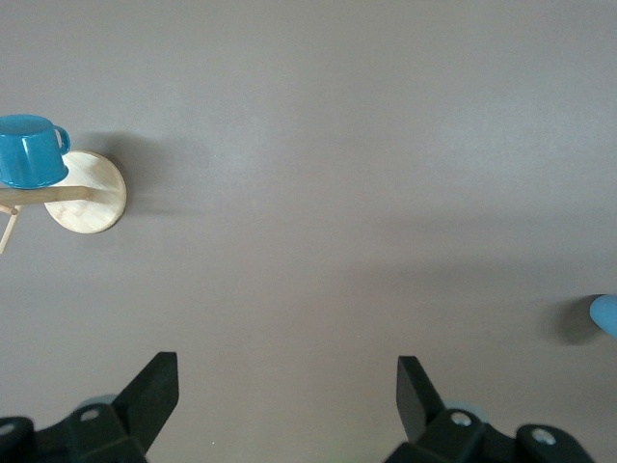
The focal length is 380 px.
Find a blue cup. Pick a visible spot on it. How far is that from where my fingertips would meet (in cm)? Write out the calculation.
Where the fingertips would meet: at (288, 376), depth ≈ 16.4 cm
Blue cup: at (33, 149), depth ≈ 44.4 cm
Ahead = object depth − fingertip depth = 44.4 − 16.4 = 28.0 cm
Right of the fingertips ≈ -32.3 cm
Down from the fingertips ≈ -16.5 cm
Distance = √(ahead² + right² + down²) = √(28.0² + (-32.3)² + (-16.5)²) = 45.8 cm
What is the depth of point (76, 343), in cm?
63.7
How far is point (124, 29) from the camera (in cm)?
56.3
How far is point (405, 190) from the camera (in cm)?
59.7
